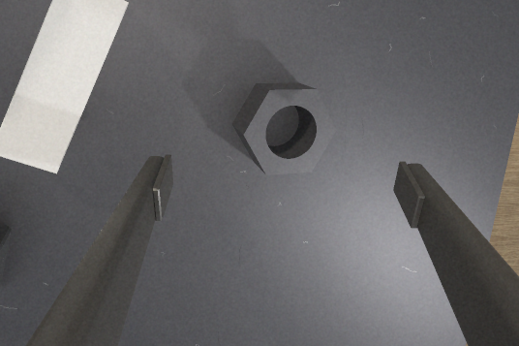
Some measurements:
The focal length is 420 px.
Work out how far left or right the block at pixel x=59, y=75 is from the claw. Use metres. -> left by 0.082 metres
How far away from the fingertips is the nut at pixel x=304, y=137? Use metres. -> about 0.037 metres
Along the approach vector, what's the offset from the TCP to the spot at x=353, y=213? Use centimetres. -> about 4.4 centimetres
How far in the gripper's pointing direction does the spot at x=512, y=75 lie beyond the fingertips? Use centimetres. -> about 9.1 centimetres
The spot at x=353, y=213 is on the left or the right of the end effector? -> right
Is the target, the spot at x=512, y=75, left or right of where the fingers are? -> right
